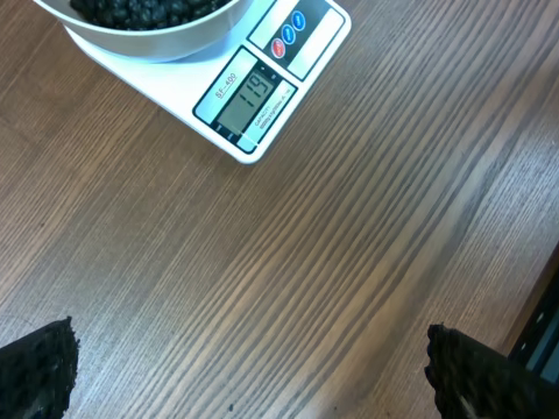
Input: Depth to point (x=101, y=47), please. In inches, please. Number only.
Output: 8.6
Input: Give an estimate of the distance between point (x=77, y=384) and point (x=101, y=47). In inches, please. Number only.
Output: 9.3
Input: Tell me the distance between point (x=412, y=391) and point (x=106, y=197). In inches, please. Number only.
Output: 11.2
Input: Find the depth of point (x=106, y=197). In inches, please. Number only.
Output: 11.2
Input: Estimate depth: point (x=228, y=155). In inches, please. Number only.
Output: 11.8
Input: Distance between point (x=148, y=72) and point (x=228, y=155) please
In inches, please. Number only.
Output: 3.4
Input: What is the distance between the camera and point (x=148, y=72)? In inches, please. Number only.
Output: 10.9
